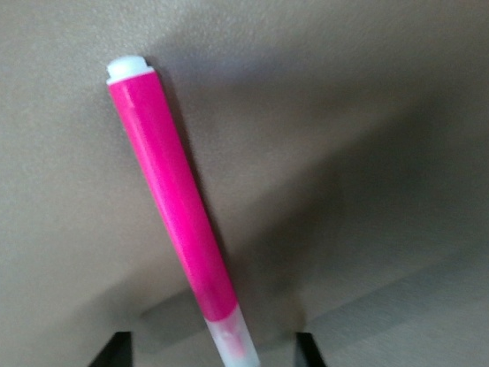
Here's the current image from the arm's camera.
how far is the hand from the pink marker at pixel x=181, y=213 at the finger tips around 79 mm
